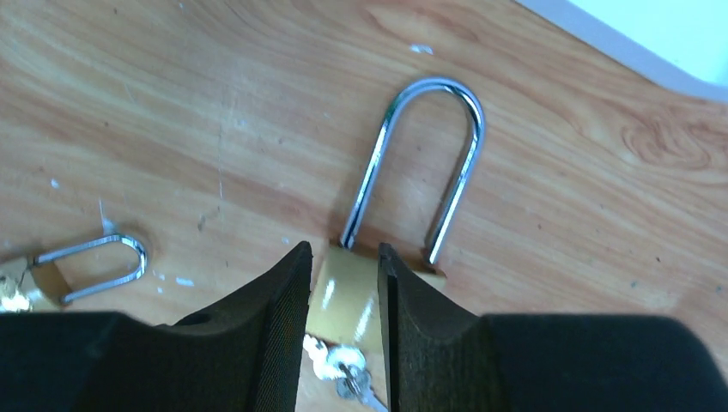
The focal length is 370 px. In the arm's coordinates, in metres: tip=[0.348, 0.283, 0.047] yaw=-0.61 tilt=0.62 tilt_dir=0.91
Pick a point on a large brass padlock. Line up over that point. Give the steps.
Large brass padlock: at (348, 296)
Where the gripper would land: (346, 233)
Offset right in the image ≈ 0.000 m
Offset up in the image ≈ -0.034 m
Image right, in the arm's axes = (cos(yaw), sin(yaw)) = (cos(-0.61), sin(-0.61)) = (0.820, -0.573)
Image up, in the arm's axes = (-sin(yaw), cos(yaw)) = (0.573, 0.820)
Move = offset right * image right + offset up * image up = 0.000 * (0.820, -0.573) + (-0.034) * (0.573, 0.820) = (-0.019, -0.028) m
New position = tip + move = (0.348, 0.283) + (-0.019, -0.028) = (0.329, 0.255) m
Length of the move = sqrt((-0.019)^2 + (-0.028)^2) = 0.034 m
Lined up to begin with (within 0.02 m)? 0.034 >= 0.02, so no
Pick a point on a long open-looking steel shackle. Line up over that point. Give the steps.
Long open-looking steel shackle: at (429, 146)
Where the gripper would land: (346, 233)
Offset right in the image ≈ 0.037 m
Offset up in the image ≈ 0.039 m
Image right, in the arm's axes = (cos(yaw), sin(yaw)) = (cos(-0.61), sin(-0.61)) = (0.820, -0.573)
Image up, in the arm's axes = (-sin(yaw), cos(yaw)) = (0.573, 0.820)
Move = offset right * image right + offset up * image up = 0.037 * (0.820, -0.573) + 0.039 * (0.573, 0.820) = (0.053, 0.011) m
New position = tip + move = (0.348, 0.283) + (0.053, 0.011) = (0.401, 0.294) m
Length of the move = sqrt(0.053^2 + 0.011^2) = 0.054 m
Lined up to begin with (within 0.02 m)? 0.054 >= 0.02, so no
